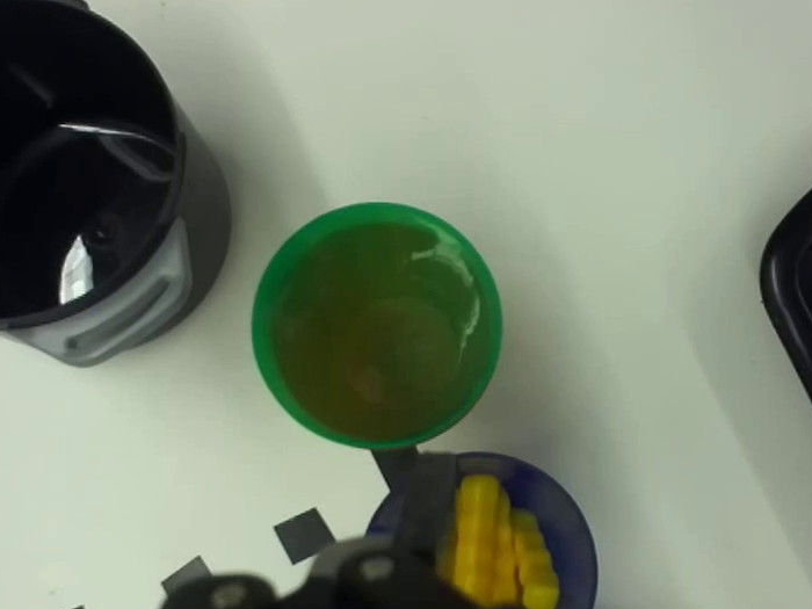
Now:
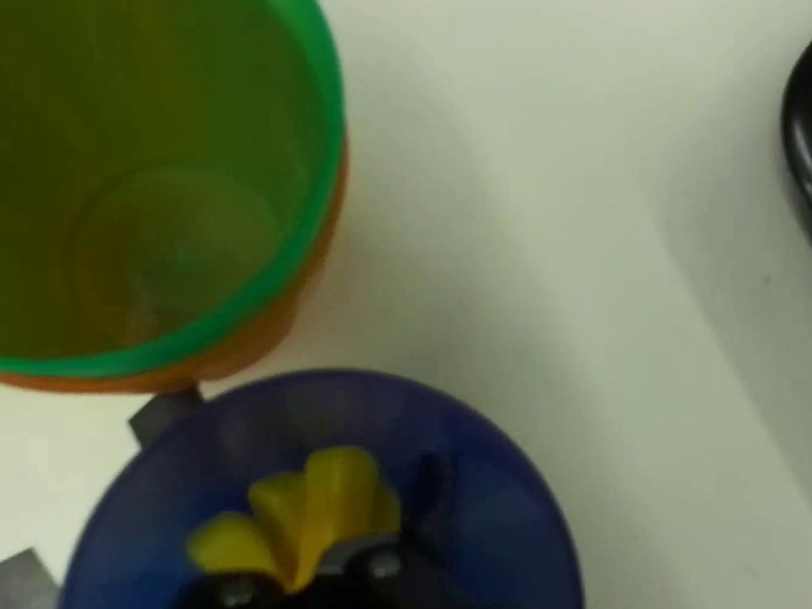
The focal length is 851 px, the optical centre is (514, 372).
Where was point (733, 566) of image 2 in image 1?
[718, 541]
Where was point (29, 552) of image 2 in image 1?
[314, 510]
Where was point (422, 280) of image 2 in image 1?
[535, 360]
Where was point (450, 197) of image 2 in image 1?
[553, 309]
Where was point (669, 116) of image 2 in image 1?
[695, 255]
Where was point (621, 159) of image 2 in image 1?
[661, 284]
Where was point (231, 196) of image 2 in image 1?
[427, 314]
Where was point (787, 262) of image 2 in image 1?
[766, 351]
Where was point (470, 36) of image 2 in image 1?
[569, 205]
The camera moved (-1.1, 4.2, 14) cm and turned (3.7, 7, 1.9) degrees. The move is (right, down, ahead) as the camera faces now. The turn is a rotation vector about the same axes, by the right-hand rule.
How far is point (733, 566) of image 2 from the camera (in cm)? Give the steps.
Match in image 1: (718, 541)
Lens distortion: small
Corrected for the turn = (718, 541) rotated by (-3.7, -7, -1.9) degrees = (619, 589)
Parallax in x = 619 - 733 = -114 px
Pixels from centre = 619 - 514 = 105 px
Depth = (focal length · move right - pixels from centre · move ahead) / parallax = (851 · (-1.1) - 105 · 14) / (-114) = (-936.1 - 1470) / (-114) = -2406.1 / (-114) = 21.1 cm
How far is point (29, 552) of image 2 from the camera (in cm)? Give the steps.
Match in image 1: (314, 510)
Lens distortion: small
Corrected for the turn = (314, 510) rotated by (-3.7, -7, -1.9) degrees = (203, 582)
Parallax in x = 203 - 29 = 174 px
Pixels from centre = 203 - 514 = -311 px
Depth = (focal length · move right - pixels from centre · move ahead) / parallax = (851 · (-1.1) - (-311) · 14) / 174 = (-936.1 - (-4354)) / 174 = 3417.9 / 174 = 19.6 cm
